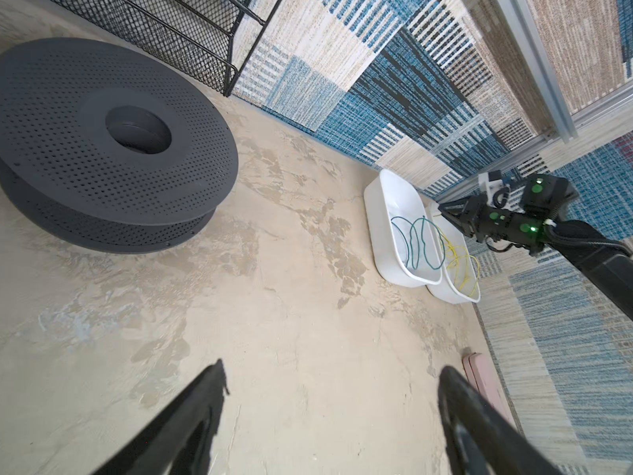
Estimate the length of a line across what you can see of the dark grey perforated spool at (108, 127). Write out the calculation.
Actual size ≈ 20.0 cm
Edges: (54, 233), (145, 56)
Size in pixels = √((145 - 54)² + (233 - 56)²) = 199 px
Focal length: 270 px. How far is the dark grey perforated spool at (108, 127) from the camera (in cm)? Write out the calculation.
Distance from the camera = focal length × actual size / size in pixels = 270 × 20.0 / 199 = 27.1 cm
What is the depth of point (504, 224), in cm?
52.4
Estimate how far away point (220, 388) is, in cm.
8.7
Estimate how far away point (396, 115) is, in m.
0.619
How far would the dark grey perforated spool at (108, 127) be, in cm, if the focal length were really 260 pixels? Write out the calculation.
Distance from the camera = focal length × actual size / size in pixels = 260 × 20.0 / 199 = 26.1 cm
